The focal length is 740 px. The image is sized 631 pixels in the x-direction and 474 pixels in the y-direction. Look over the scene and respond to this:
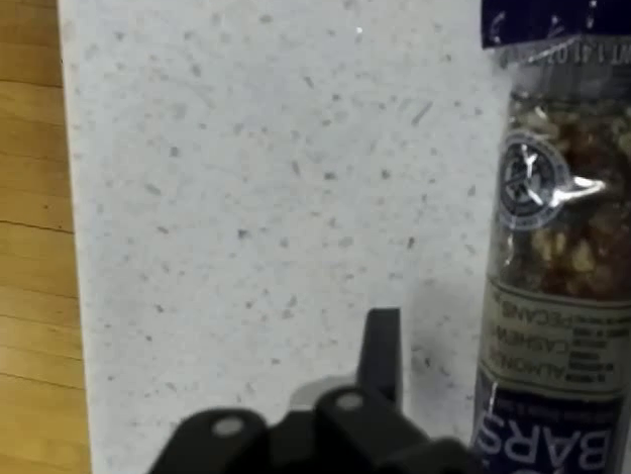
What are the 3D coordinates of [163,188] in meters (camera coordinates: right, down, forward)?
(-0.038, -0.012, 0.194)

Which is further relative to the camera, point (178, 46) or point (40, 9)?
point (40, 9)

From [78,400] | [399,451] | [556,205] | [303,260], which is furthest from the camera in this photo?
[78,400]

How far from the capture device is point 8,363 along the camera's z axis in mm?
1441

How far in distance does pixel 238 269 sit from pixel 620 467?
0.353 ft

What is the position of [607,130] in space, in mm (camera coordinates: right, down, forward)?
(57, -21, 138)

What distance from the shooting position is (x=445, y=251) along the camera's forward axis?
17.4 cm

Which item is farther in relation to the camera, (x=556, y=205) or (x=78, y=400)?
(x=78, y=400)

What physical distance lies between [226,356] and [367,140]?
0.236ft

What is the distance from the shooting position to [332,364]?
19.3cm

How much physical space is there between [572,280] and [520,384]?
0.089 ft

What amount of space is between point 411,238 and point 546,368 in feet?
0.147

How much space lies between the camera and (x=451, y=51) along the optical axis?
160 millimetres

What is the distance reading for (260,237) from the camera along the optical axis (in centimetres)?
18.9

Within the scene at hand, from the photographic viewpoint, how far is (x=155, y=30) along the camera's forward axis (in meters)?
0.182

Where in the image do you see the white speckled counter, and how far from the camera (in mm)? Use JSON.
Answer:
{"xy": [237, 157], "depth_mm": 185}

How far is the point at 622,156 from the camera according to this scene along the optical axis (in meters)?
0.138

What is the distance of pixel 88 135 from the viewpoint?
0.196 metres

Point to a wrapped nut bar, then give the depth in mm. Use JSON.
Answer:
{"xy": [580, 239], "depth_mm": 144}
